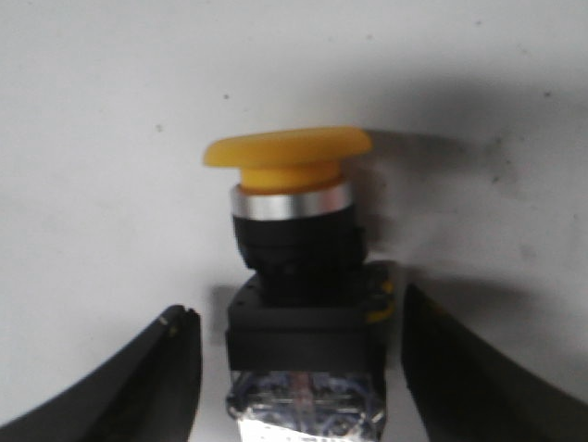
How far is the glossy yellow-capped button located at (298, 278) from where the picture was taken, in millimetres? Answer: 98 mm, roughly.
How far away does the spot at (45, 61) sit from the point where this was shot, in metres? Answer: It's roughly 0.132 m from the lens.
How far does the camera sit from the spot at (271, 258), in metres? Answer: The depth is 0.096 m.
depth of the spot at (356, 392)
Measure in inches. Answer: Looks like 3.9 in.
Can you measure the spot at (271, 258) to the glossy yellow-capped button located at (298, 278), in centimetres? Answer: Around 0.8 cm.
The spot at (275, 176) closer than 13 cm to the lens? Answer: yes
